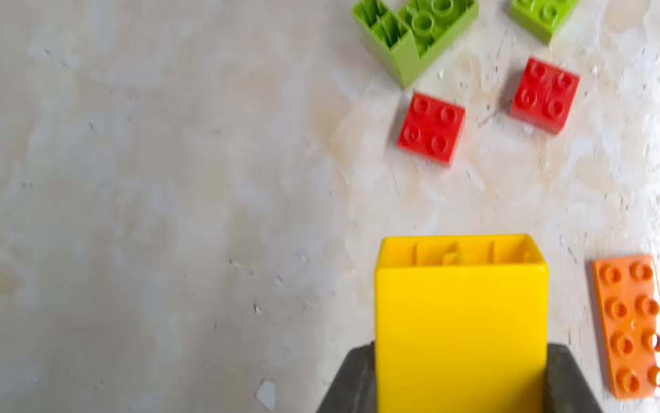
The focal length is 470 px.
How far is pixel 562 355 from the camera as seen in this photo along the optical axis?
0.09 meters

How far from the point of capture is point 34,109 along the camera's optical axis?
0.34 meters

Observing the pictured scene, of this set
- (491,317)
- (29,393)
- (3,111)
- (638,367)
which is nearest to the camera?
(491,317)

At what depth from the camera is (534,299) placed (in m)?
0.08

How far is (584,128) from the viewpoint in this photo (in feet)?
0.80

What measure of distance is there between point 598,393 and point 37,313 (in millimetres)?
312

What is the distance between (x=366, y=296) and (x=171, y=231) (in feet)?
0.40

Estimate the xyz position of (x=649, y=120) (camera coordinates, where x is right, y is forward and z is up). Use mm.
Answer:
(185, 234, 44)

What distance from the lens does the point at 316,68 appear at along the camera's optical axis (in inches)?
11.58

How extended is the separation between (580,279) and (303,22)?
0.730 ft

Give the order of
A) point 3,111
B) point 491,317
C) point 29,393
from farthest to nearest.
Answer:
point 3,111 → point 29,393 → point 491,317

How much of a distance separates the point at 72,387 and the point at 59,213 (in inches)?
3.56

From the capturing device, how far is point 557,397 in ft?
0.26

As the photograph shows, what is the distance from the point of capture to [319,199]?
28.7 cm

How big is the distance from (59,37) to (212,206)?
0.15m

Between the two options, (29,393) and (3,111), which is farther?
(3,111)

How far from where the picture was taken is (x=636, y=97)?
0.776ft

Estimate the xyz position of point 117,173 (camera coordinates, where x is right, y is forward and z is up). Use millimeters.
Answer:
(-123, 323, 23)

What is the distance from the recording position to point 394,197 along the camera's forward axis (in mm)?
274

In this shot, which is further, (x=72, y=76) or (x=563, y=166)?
(x=72, y=76)

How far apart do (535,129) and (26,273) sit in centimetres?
30.6

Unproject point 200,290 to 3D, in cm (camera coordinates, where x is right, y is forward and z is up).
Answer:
(-6.8, 30.2, -4.0)

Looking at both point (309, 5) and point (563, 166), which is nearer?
point (563, 166)
